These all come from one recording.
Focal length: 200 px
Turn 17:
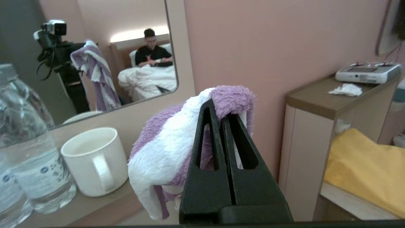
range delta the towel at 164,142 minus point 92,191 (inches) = -8.7
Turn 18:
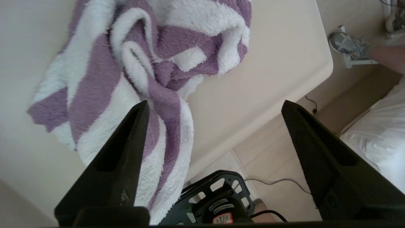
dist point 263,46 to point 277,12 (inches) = 1.5
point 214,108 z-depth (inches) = 9.0
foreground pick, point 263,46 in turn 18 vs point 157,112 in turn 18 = point 157,112 in turn 18
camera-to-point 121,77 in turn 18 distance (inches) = 5.2
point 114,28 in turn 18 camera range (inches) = 5.0
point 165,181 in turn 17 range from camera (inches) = 5.2
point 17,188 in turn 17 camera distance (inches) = 11.9
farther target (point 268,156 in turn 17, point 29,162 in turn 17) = point 268,156 in turn 17
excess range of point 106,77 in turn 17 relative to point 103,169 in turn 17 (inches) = 3.1
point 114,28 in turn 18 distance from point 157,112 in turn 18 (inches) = 2.6
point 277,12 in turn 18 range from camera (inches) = 8.7
